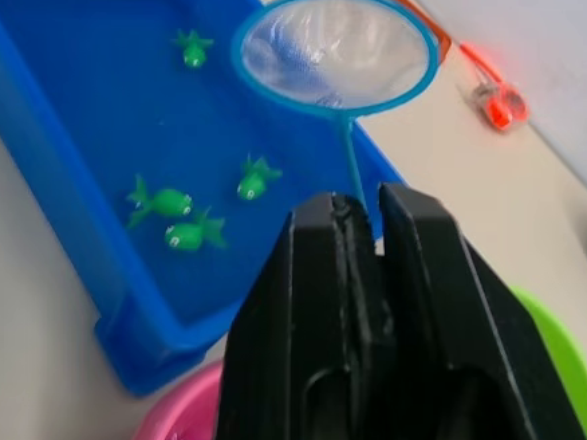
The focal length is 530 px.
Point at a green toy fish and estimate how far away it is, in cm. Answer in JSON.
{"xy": [186, 236], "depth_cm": 29.2}
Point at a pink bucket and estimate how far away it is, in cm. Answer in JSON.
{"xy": [186, 411], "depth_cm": 21.2}
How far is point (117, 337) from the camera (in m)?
0.244
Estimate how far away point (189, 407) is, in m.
0.212
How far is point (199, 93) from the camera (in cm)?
36.9
